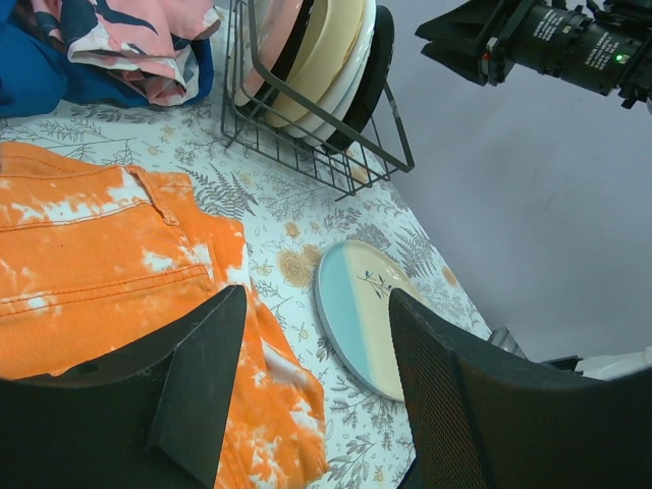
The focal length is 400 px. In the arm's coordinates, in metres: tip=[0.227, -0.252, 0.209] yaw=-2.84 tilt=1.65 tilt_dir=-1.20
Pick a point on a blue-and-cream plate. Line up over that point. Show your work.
Blue-and-cream plate: pixel (357, 277)
Going straight down, the gripper lands at: (123, 438)
Error right in the picture ≈ 0.203 m
Error up in the picture ≈ 0.238 m
Picture right, in the arm's axes = (cos(yaw), sin(yaw)) = (cos(-2.84), sin(-2.84)) = (-0.955, -0.297)
Picture up, in the arm's axes = (-sin(yaw), cos(yaw)) = (0.297, -0.955)
Move = error right * picture right + error up * picture up = 0.203 * (-0.955, -0.297) + 0.238 * (0.297, -0.955) = (-0.123, -0.288) m
New position = tip + move = (0.227, -0.252) + (-0.123, -0.288) = (0.104, -0.540) m
Distance to move = sqrt((-0.123)^2 + (-0.288)^2) = 0.313 m
Lined up already (within 0.02 m)? 0.313 >= 0.02, so no
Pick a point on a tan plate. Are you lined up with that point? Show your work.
Tan plate: pixel (336, 19)
Going straight down, the gripper lands at: (123, 438)
Error right in the picture ≈ 0.019 m
Error up in the picture ≈ 0.399 m
Picture right, in the arm's axes = (cos(yaw), sin(yaw)) = (cos(-2.84), sin(-2.84)) = (-0.955, -0.297)
Picture up, in the arm's axes = (-sin(yaw), cos(yaw)) = (0.297, -0.955)
Move = error right * picture right + error up * picture up = 0.019 * (-0.955, -0.297) + 0.399 * (0.297, -0.955) = (0.100, -0.387) m
New position = tip + move = (0.227, -0.252) + (0.100, -0.387) = (0.327, -0.639) m
Distance to move = sqrt(0.100^2 + (-0.387)^2) = 0.400 m
Lined up (within 0.02 m)? 0.400 >= 0.02, so no
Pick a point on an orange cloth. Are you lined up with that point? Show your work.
Orange cloth: pixel (112, 254)
Going straight down, the gripper lands at: (123, 438)
Error right in the picture ≈ -0.058 m
Error up in the picture ≈ 0.094 m
Picture right, in the arm's axes = (cos(yaw), sin(yaw)) = (cos(-2.84), sin(-2.84)) = (-0.955, -0.297)
Picture up, in the arm's axes = (-sin(yaw), cos(yaw)) = (0.297, -0.955)
Move = error right * picture right + error up * picture up = -0.058 * (-0.955, -0.297) + 0.094 * (0.297, -0.955) = (0.083, -0.073) m
New position = tip + move = (0.227, -0.252) + (0.083, -0.073) = (0.310, -0.325) m
Distance to move = sqrt(0.083^2 + (-0.073)^2) = 0.111 m
Lined up (within 0.02 m)? 0.111 >= 0.02, so no
